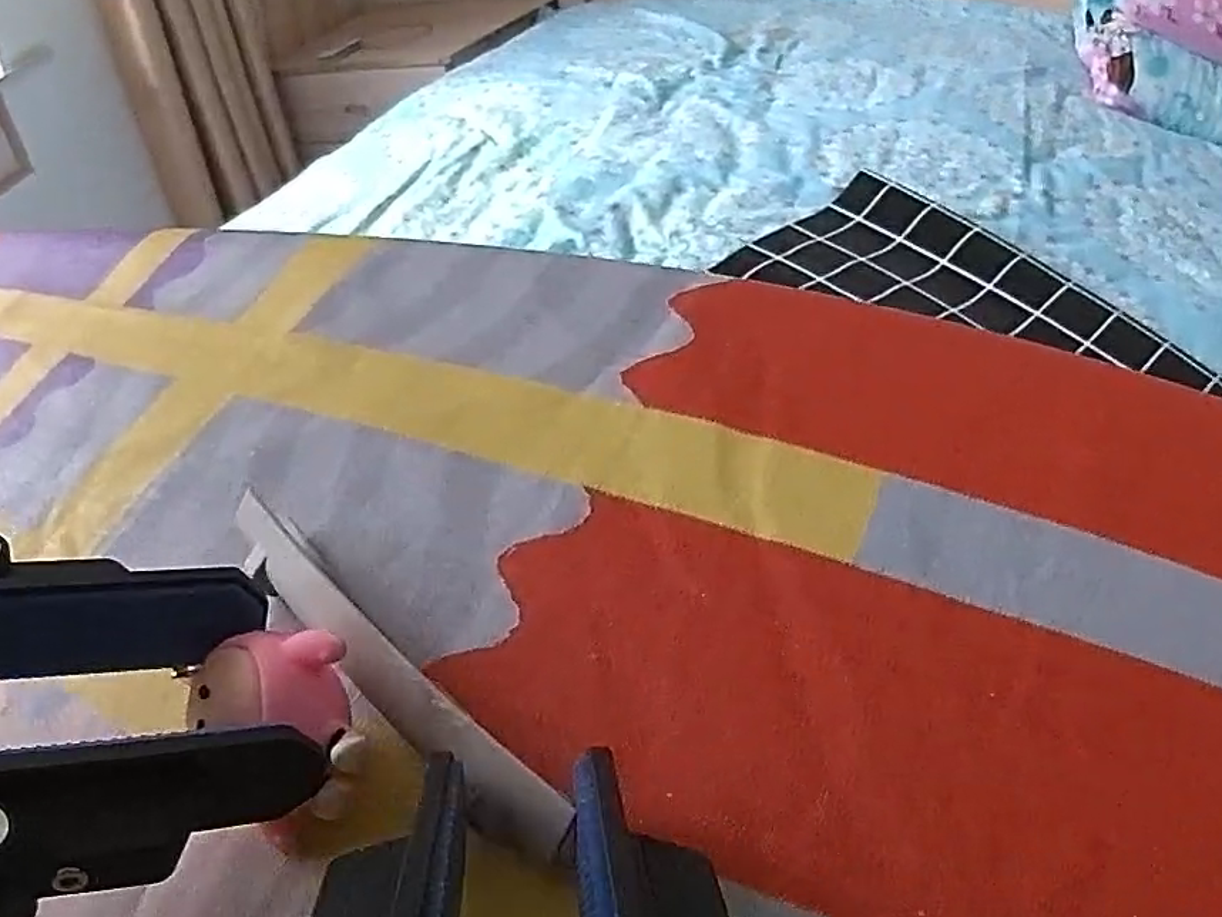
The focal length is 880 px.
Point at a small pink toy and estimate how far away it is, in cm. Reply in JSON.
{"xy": [262, 677], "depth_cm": 11.0}
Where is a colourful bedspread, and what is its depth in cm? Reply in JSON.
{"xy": [1101, 689], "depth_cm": 10.6}
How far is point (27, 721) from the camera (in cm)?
14.0
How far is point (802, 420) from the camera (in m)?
0.149
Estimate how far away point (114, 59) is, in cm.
115.5
